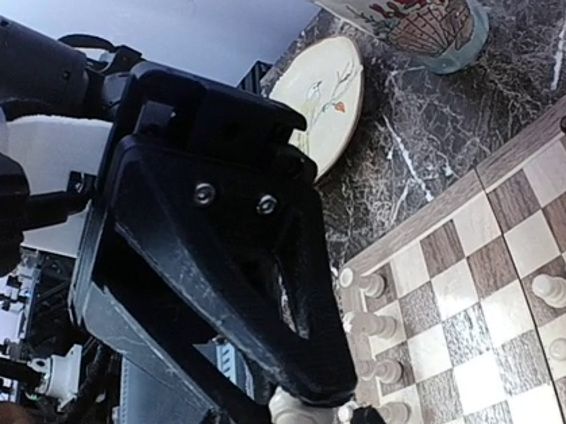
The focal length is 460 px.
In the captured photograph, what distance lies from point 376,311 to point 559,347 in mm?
145

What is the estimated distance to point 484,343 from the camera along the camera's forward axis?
9.51 inches

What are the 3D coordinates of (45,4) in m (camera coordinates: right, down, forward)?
(-0.373, -0.319, 0.607)

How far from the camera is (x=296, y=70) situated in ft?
1.826

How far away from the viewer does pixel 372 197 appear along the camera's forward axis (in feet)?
1.320

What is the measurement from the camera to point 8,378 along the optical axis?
94.8 cm

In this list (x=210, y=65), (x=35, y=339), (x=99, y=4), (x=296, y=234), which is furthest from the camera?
(x=35, y=339)

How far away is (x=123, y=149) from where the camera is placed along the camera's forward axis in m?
0.124

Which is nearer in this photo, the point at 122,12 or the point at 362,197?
the point at 362,197

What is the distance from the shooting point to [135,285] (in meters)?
0.133

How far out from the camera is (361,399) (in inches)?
12.07

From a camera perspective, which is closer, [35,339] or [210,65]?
[210,65]

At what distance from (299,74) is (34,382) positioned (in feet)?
3.250

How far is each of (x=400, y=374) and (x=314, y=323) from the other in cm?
20.0

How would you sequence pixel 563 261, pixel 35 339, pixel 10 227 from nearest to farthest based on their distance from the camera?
pixel 10 227 → pixel 563 261 → pixel 35 339

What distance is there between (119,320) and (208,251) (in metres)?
0.040

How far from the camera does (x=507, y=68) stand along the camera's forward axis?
31.2 centimetres

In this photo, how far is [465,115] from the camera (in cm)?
33.7

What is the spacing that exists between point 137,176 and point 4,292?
12.843 ft

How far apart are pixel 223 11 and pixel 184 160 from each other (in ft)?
1.961

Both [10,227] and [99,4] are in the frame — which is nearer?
[10,227]

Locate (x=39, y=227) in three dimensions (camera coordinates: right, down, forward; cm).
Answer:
(-7.5, 0.5, 13.0)

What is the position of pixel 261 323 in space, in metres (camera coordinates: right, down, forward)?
(-0.005, 0.025, 0.102)
